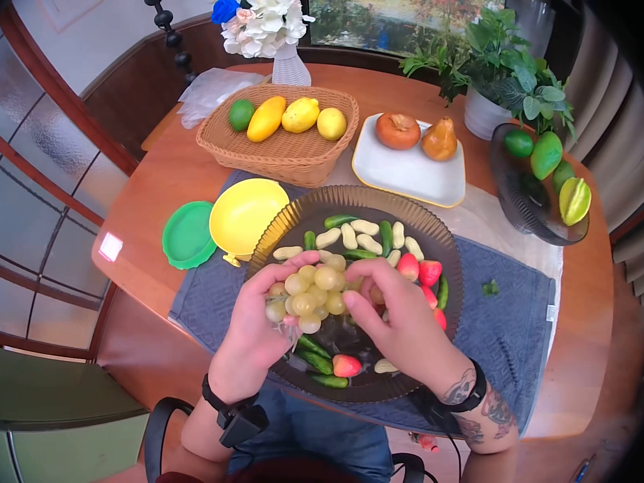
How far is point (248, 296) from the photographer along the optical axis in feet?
0.75

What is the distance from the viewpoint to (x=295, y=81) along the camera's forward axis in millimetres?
525

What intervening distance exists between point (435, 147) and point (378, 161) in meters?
0.11

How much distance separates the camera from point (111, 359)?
93.5cm

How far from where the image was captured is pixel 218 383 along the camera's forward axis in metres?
0.21

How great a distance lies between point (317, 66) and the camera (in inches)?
25.35

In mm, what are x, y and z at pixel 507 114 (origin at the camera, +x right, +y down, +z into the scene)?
(400, -269, 359)

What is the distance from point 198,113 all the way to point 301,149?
1.070 ft

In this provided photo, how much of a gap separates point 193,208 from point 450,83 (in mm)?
554

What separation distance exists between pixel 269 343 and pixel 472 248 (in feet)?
1.14

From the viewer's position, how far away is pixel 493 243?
361 millimetres

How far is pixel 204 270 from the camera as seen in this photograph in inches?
15.03

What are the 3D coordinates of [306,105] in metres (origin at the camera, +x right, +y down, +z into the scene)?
(-0.023, -0.254, 0.412)

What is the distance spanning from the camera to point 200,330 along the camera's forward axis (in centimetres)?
34.5

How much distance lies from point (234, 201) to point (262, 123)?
189mm

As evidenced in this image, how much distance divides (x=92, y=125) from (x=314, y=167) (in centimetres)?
126.7

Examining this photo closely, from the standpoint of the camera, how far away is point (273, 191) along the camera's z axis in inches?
14.87

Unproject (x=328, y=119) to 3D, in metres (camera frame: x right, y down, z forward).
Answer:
(0.015, -0.223, 0.414)
